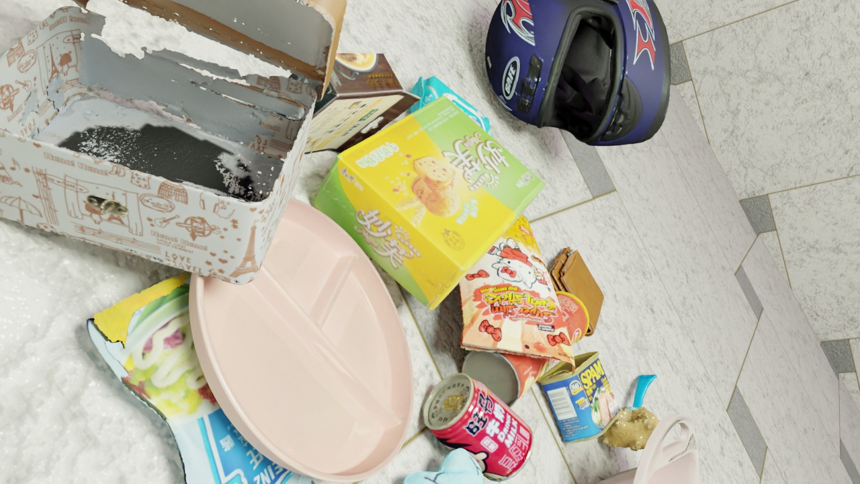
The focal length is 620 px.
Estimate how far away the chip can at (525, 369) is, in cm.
71.1
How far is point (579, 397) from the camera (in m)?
0.741
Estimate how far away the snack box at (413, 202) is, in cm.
63.3
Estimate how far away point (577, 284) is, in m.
0.890
